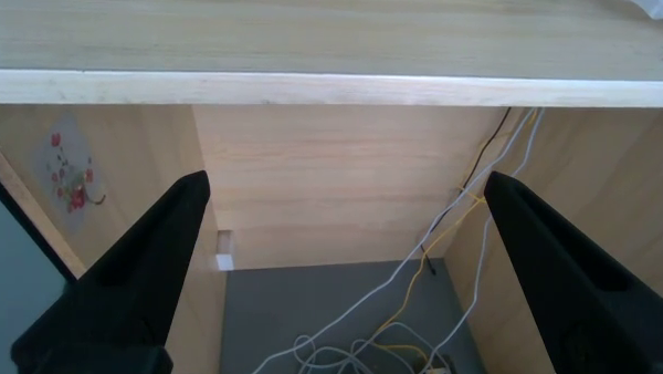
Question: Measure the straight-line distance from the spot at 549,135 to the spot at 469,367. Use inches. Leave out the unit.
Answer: 26.1

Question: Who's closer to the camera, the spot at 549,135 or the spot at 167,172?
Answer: spot at 167,172

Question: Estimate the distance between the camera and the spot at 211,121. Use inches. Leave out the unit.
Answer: 28.4

